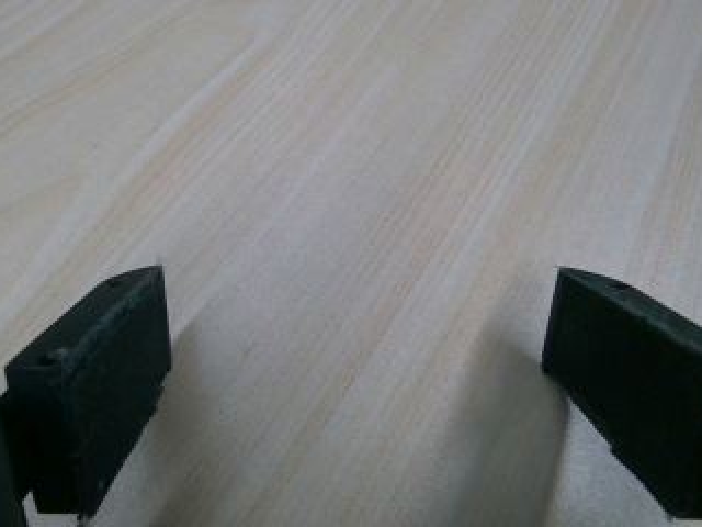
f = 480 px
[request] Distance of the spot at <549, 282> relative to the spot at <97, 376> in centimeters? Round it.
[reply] 10 cm
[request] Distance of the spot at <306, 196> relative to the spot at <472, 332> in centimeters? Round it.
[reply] 5 cm
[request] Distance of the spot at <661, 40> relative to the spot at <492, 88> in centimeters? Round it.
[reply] 6 cm
